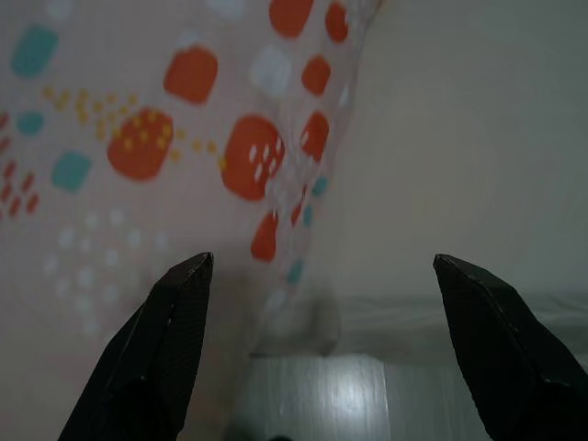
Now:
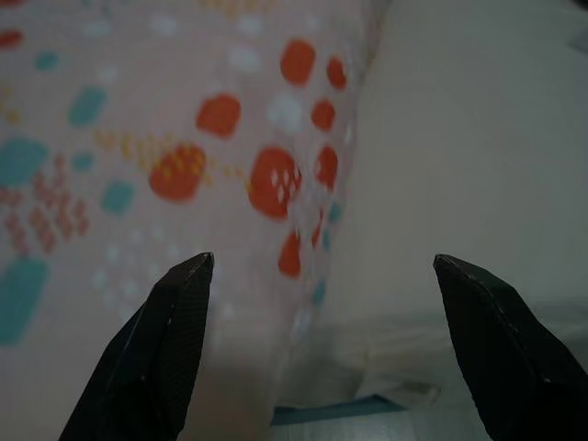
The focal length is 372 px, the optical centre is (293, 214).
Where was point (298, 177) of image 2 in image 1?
[280, 151]
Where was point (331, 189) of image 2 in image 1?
[318, 161]
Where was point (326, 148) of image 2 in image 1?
[316, 115]
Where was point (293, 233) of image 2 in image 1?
[270, 214]
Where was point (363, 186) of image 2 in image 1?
[356, 149]
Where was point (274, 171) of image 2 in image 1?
[252, 145]
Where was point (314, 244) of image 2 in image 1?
[294, 223]
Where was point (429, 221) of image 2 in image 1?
[422, 195]
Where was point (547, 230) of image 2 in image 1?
[543, 212]
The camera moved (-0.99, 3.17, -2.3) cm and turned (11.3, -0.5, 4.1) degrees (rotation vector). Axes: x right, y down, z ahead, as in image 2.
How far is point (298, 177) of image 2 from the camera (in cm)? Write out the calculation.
In image 1: (280, 151)
Lens distortion: small
Without the rotation = (280, 151) rotated by (-11.3, 0.5, -4.1) degrees = (282, 226)
Shift in y = 226 - 177 = 49 px
Pixels from centre = 226 - 214 = 12 px
Depth = (focal length × move down - pixels from centre × move ahead) / shift = (372 × 3.17 - 12 × (-2.3)) / 49 = (1179.24 - (-27.6)) / 49 = 1206.84 / 49 = 24.6 cm
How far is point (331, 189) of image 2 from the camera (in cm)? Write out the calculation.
In image 1: (318, 161)
Lens distortion: small
Without the rotation = (318, 161) rotated by (-11.3, 0.5, -4.1) degrees = (320, 233)
Shift in y = 233 - 189 = 44 px
Pixels from centre = 233 - 214 = 19 px
Depth = (focal length × move down - pixels from centre × move ahead) / shift = (372 × 3.17 - 19 × (-2.3)) / 44 = (1179.24 - (-43.7)) / 44 = 1222.94 / 44 = 27.8 cm
